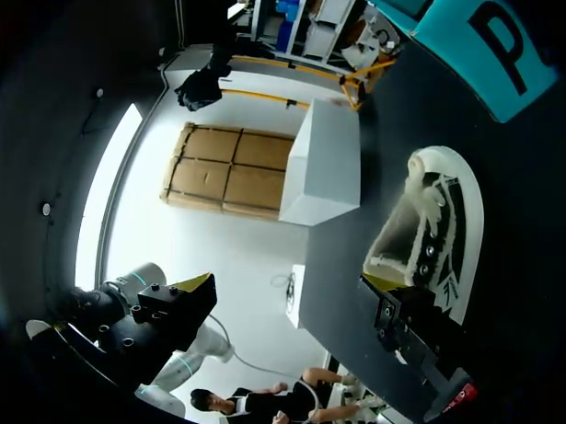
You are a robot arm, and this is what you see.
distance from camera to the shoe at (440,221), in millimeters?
About 138 mm.
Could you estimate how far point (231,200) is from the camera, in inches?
Looks like 60.4 in.
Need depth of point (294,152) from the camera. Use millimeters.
Roughly 792 mm from the viewpoint.
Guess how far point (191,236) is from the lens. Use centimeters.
Close to 155.0 cm.
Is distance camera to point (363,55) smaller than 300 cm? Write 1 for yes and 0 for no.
1
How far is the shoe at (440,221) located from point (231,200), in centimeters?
They're about 150.9 cm apart.
